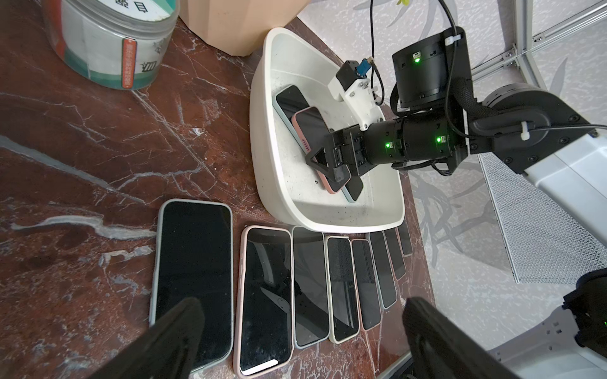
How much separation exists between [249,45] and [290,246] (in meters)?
0.275

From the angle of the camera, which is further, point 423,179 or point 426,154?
point 423,179

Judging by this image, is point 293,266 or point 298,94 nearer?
point 293,266

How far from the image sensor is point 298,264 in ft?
1.002

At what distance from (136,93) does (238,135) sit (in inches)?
4.60

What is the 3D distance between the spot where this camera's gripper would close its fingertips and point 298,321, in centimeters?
21.8

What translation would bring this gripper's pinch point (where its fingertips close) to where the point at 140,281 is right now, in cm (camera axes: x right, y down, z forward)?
(-14.4, 2.8, 9.4)

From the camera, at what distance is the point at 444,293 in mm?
711

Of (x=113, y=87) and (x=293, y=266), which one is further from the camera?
(x=293, y=266)

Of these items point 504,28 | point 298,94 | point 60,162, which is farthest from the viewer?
point 504,28

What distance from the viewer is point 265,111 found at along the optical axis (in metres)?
0.239

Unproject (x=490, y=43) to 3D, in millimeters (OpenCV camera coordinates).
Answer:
(574, -414, 645)

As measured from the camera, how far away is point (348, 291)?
36.7cm

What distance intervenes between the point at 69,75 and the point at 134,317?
0.207m

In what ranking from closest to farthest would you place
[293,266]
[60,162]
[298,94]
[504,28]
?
[60,162], [293,266], [298,94], [504,28]

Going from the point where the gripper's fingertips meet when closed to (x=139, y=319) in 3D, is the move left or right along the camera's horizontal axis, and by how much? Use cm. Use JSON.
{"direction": "left", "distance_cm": 14.0}

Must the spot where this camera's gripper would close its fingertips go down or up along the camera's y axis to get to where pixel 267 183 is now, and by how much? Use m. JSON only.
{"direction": "up", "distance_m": 0.056}

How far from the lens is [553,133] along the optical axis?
0.188 metres

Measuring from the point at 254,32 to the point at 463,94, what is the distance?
0.847ft

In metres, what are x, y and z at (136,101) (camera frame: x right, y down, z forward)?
(-0.172, -0.084, 0.220)

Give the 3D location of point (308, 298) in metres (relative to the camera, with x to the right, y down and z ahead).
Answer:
(0.009, 0.146, 0.303)

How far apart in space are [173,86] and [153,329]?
259 millimetres

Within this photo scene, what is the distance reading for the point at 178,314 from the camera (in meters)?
0.081

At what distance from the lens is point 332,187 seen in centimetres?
37.7

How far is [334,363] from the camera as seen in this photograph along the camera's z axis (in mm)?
320

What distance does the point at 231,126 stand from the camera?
29.4 cm

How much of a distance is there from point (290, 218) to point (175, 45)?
9.77 inches
